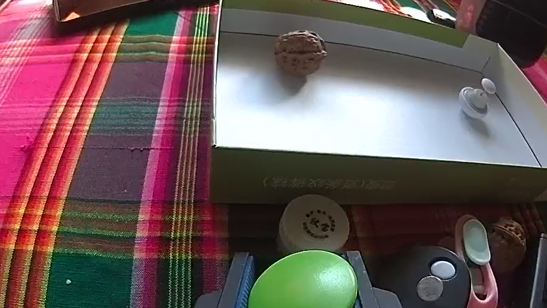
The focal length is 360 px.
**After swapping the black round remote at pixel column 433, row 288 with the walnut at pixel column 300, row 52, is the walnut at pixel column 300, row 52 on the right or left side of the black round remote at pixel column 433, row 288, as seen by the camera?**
right

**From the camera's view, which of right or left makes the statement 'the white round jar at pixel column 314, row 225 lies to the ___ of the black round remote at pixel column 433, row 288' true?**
left

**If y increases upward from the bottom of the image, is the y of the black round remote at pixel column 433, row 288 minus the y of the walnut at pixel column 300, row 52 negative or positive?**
negative

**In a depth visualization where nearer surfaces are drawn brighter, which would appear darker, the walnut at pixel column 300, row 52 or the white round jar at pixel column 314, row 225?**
the walnut

